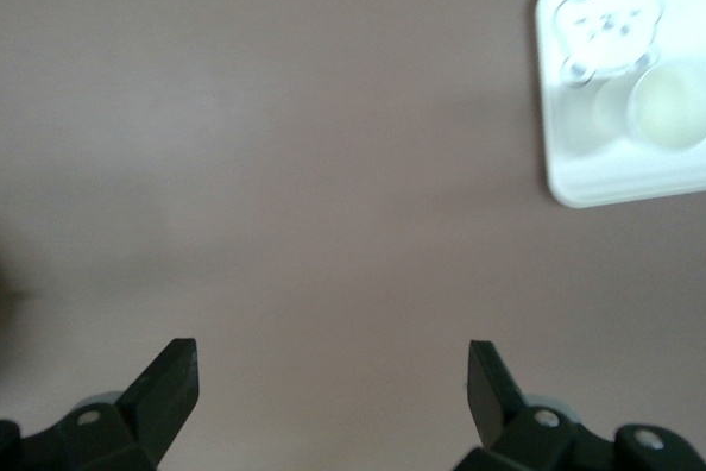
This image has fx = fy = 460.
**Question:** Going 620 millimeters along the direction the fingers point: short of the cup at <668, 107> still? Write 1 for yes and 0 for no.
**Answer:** 0

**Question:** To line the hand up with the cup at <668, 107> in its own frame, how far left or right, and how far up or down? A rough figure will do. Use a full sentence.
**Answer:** To line the gripper up with the cup at <668, 107> in its own frame, it should move 29 centimeters right and 11 centimeters up.

